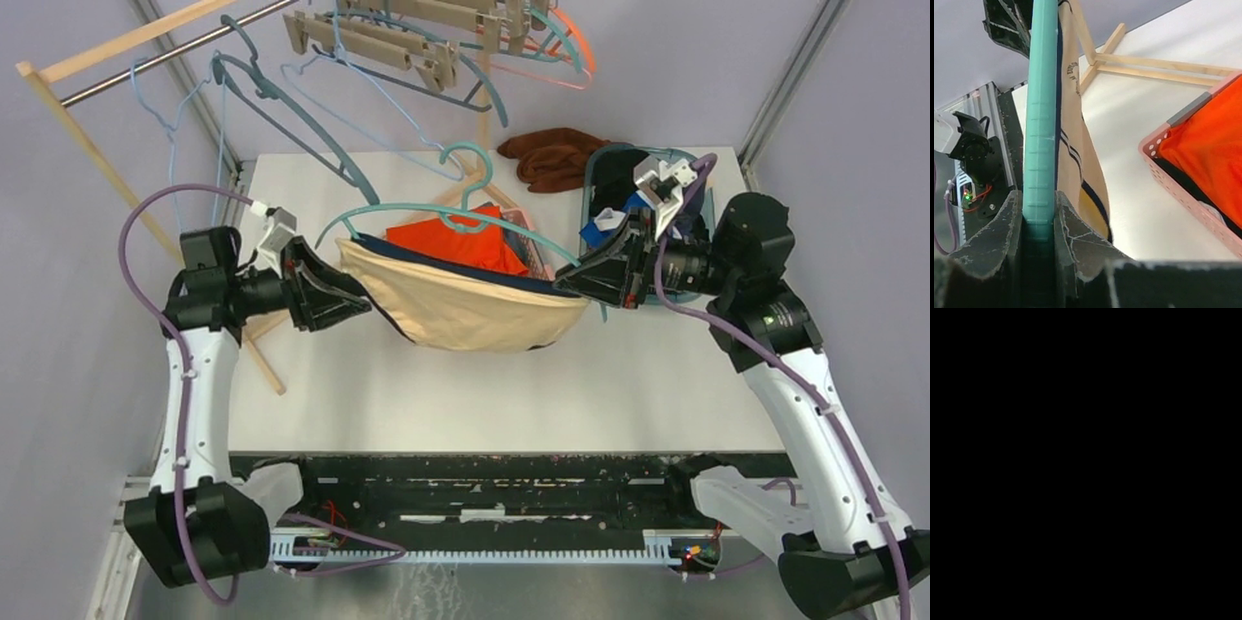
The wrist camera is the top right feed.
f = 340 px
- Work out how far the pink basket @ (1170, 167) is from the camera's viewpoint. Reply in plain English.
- The pink basket @ (1170, 167) sits about 20.3 in away.
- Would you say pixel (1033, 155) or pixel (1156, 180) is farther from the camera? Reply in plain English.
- My answer is pixel (1156, 180).
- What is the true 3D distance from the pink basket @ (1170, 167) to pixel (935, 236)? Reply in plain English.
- Just about 18.1 in.
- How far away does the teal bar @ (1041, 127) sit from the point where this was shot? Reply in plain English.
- 4.5 in or so.
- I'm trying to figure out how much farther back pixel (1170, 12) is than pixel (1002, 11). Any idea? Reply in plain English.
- Depth difference is 17.6 in.
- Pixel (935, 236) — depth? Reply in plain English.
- Its depth is about 24.8 in.
